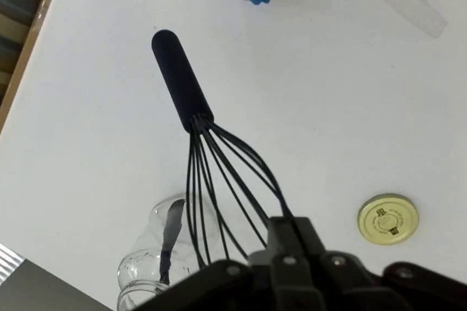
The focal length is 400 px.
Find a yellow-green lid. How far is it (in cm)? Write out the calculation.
Location: (387, 216)
Opposite edges: (357, 219), (418, 219)
Apparent span = 418 − 357 = 61 px
Actual span ≈ 6.8 cm
Depth = focal length × actual span / apparent span = 400 × 6.8 / 61 = 44.6 cm
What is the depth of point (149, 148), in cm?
49.0
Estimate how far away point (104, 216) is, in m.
0.550
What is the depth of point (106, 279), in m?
0.607
